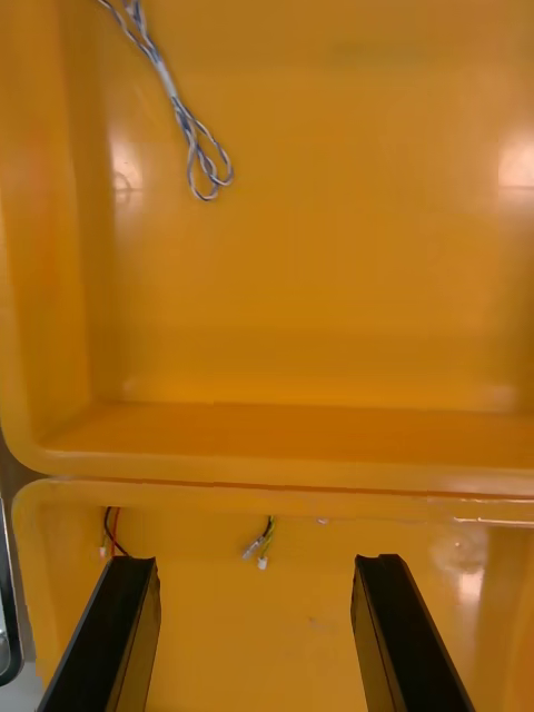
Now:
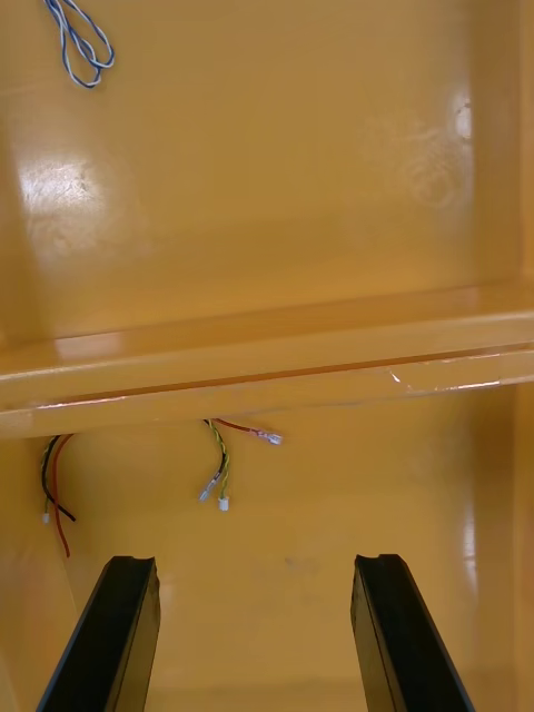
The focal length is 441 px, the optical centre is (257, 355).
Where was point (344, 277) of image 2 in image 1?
[404, 392]
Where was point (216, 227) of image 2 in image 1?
[298, 333]
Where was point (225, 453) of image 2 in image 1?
[271, 521]
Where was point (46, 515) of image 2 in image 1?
[102, 549]
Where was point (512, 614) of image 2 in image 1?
[502, 694]
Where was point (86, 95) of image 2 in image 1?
[201, 206]
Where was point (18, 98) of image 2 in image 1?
[140, 198]
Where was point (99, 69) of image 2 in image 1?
[217, 185]
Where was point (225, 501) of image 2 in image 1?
[264, 561]
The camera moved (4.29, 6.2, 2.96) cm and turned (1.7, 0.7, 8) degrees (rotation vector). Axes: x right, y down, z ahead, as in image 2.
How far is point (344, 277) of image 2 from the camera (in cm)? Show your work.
Same point in image 1: (404, 392)
Lens distortion: small
Without the rotation = (404, 392) rotated by (-1.7, -0.7, -8) degrees = (403, 385)
Disparity in y = 385 − 277 = 108 px
Pixels from centre = 385 − 355 = 30 px
Depth = (focal length × move down − pixels from centre × move ahead) / disparity = (441 × 6.2 − 30 × 2.96) / 108 = (2734.2 − 88.8) / 108 = 2645.4 / 108 = 24.5 cm
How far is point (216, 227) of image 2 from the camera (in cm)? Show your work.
Same point in image 1: (298, 333)
Lens distortion: small
Without the rotation = (298, 333) rotated by (-1.7, -0.7, -8) degrees = (290, 341)
Disparity in y = 341 − 227 = 114 px
Pixels from centre = 341 − 355 = -14 px
Depth = (focal length × move down − pixels from centre × move ahead) / disparity = (441 × 6.2 − (-14) × 2.96) / 114 = (2734.2 − (-41.44)) / 114 = 2775.64 / 114 = 24.3 cm
